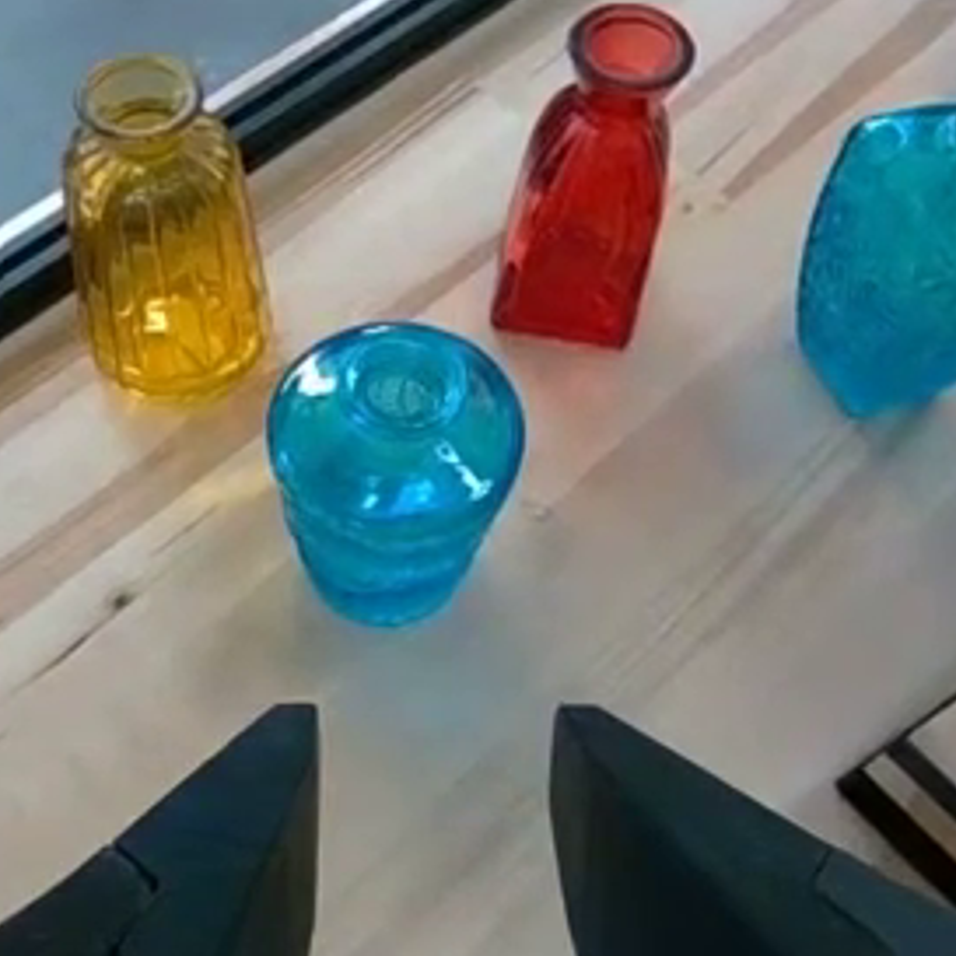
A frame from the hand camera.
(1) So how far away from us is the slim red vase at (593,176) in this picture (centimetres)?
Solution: Looks like 35.7 centimetres.
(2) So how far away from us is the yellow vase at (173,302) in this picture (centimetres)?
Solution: Looks like 36.3 centimetres.
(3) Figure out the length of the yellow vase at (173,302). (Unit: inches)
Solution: It's about 4.3 inches long.
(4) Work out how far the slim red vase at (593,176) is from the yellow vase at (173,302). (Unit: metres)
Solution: That's roughly 0.139 metres.
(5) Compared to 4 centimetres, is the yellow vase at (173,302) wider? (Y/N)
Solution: Y.
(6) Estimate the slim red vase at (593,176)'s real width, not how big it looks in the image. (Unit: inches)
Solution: I'd estimate 1.7 inches.
